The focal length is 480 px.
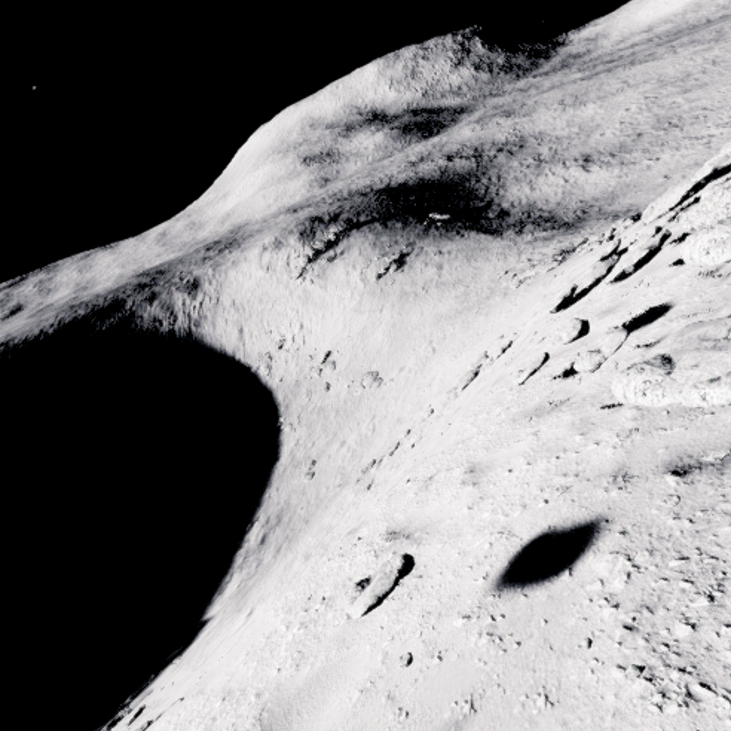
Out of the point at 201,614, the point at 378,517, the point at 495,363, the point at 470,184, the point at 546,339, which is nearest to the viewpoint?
the point at 378,517

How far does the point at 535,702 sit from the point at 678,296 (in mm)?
5489

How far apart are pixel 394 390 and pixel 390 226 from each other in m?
32.6

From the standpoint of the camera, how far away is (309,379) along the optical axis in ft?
175

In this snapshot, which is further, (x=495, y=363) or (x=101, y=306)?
(x=101, y=306)

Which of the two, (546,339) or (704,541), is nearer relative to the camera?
(704,541)

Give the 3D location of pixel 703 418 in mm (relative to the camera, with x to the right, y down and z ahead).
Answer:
(2206, 354, 3053)

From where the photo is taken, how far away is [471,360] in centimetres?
2829

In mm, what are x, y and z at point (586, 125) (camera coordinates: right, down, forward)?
(34854, -37502, 78204)

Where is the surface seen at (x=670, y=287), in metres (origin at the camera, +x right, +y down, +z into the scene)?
(4.06, -1.01, 6.37)

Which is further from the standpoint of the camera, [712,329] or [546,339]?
[546,339]

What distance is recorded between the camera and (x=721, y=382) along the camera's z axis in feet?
7.22

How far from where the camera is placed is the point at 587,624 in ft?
6.95

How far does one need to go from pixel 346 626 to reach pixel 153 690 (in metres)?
22.0

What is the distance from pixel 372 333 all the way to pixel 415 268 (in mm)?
9788

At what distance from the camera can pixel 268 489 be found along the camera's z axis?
3935 centimetres

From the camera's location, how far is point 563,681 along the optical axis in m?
1.92

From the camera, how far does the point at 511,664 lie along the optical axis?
2202 millimetres

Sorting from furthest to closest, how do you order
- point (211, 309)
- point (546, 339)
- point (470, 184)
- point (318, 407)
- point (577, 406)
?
point (470, 184), point (211, 309), point (318, 407), point (546, 339), point (577, 406)

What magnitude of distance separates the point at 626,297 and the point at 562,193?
58.6m

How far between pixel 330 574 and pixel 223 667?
147 centimetres

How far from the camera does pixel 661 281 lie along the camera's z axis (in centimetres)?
691

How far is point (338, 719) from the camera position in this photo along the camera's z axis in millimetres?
2722
